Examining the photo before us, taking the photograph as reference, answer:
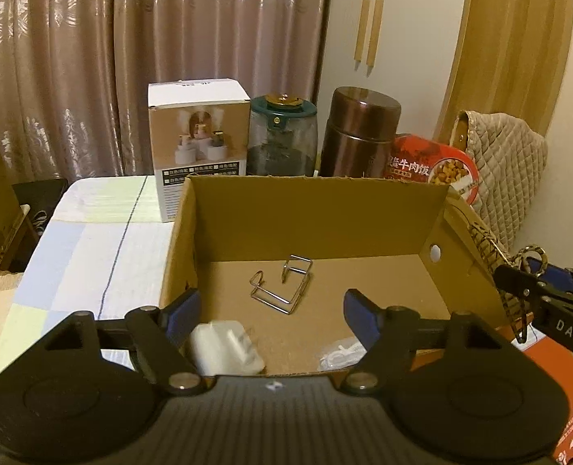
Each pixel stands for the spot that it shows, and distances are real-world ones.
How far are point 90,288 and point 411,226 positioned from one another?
435 millimetres

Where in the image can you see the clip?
(534, 255)

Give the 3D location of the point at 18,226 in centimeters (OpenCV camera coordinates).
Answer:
(-98.9, -1.1, 79.7)

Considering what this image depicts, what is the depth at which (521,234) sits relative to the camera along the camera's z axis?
0.816 metres

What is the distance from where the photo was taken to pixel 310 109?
42.8 centimetres

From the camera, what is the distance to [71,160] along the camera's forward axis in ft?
3.940

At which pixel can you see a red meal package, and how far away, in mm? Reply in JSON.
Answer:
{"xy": [432, 165], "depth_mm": 501}

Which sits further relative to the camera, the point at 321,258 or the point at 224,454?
the point at 321,258

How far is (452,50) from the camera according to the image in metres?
0.482

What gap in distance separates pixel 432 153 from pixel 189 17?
1.106 meters

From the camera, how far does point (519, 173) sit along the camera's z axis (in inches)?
25.10

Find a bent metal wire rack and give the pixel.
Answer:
(288, 311)

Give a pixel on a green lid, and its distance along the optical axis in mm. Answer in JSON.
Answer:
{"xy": [261, 106], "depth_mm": 413}

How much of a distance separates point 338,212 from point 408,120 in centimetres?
48.3

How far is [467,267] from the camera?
33.2 centimetres

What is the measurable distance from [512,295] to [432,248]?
23.4cm

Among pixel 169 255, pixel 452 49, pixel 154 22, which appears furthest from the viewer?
pixel 154 22

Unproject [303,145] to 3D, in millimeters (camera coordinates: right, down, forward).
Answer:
(26, -129, 439)

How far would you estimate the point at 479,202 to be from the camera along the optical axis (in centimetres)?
63.0

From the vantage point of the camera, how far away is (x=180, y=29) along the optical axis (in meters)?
1.004

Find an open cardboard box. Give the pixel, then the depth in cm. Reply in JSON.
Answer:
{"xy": [314, 214], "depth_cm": 35.9}

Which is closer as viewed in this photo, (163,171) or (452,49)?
(163,171)

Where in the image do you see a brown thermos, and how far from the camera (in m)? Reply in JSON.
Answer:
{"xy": [359, 133], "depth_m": 0.425}
